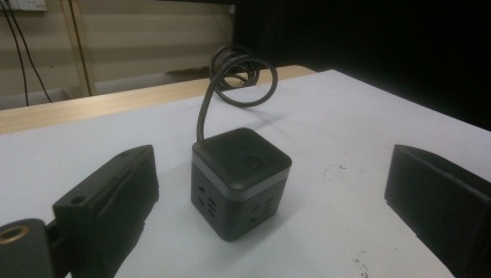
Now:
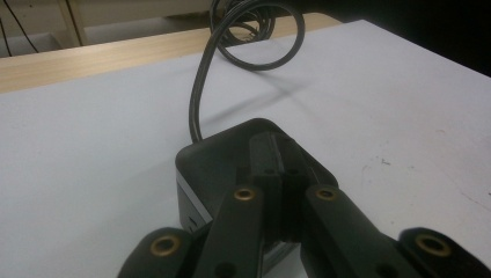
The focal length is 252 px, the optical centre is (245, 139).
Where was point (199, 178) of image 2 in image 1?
[206, 156]
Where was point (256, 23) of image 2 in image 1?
[245, 74]
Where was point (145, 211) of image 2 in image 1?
[166, 195]
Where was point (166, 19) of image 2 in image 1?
[166, 74]
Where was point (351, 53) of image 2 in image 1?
[321, 94]
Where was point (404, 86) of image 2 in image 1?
[362, 116]
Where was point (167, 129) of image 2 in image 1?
[179, 145]
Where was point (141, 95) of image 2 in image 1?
[160, 124]
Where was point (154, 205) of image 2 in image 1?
[173, 192]
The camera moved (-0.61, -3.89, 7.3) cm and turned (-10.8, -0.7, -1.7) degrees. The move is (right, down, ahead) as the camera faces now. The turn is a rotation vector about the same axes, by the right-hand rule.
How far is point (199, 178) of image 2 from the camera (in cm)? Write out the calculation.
Match in image 1: (206, 156)
Lens distortion: small
Without the rotation = (206, 156) rotated by (10.8, 0.7, 1.7) degrees = (209, 107)
Shift in y = 107 - 178 = -71 px
Pixels from centre = 107 - 139 = -32 px
Depth = (focal length · move down - pixels from centre · move ahead) / shift = (252 · (-3.89) - (-32) · 7.3) / (-71) = (-980.28 - (-233.6)) / (-71) = -746.68 / (-71) = 10.5 cm
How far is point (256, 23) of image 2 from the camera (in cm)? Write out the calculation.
Match in image 1: (245, 74)
Lens distortion: small
Without the rotation = (245, 74) rotated by (10.8, 0.7, 1.7) degrees = (251, 20)
Shift in x = 251 - 256 = -5 px, too small to triangulate
Depth ≈ 39.0 cm
